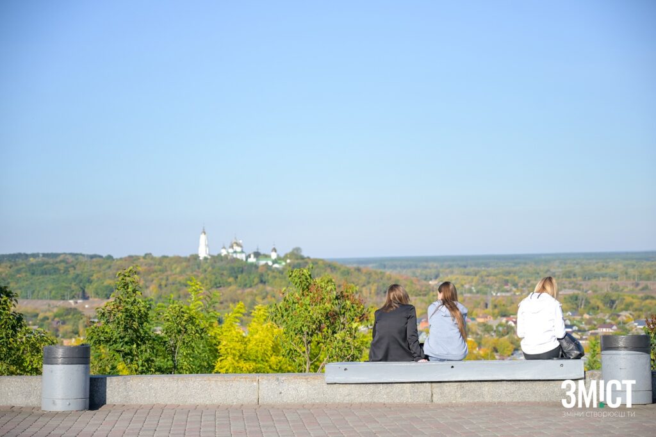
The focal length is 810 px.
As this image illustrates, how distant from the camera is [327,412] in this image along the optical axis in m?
9.11

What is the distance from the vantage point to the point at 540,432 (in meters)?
7.96

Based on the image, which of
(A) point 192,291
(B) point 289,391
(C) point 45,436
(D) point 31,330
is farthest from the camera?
(A) point 192,291

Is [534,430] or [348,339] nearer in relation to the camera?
[534,430]

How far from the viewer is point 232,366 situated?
21.0 m

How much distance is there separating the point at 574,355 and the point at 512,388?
869 millimetres

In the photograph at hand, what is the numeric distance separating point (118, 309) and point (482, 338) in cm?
3839

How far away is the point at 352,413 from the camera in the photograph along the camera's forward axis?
357 inches

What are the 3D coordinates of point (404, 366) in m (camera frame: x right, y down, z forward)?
(0.91, 1.76, 9.55)

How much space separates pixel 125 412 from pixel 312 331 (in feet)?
26.0

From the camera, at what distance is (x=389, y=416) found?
29.3 ft

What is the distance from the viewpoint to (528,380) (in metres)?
9.67

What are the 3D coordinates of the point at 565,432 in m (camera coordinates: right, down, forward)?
(2.35, 2.12, 7.98)

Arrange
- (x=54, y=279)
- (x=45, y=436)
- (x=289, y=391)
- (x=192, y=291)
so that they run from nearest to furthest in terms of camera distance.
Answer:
(x=45, y=436), (x=289, y=391), (x=192, y=291), (x=54, y=279)

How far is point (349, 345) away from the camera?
1662cm

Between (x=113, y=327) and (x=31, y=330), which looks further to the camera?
(x=31, y=330)

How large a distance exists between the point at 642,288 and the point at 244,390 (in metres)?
74.3

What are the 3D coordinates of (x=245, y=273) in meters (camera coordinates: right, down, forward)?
(-7.63, 5.14, 74.62)

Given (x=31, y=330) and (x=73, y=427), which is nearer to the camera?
(x=73, y=427)

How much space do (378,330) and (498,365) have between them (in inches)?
58.4

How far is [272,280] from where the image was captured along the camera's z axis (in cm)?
5862

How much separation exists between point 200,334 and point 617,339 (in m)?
12.6

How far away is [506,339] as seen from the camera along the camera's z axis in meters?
48.5
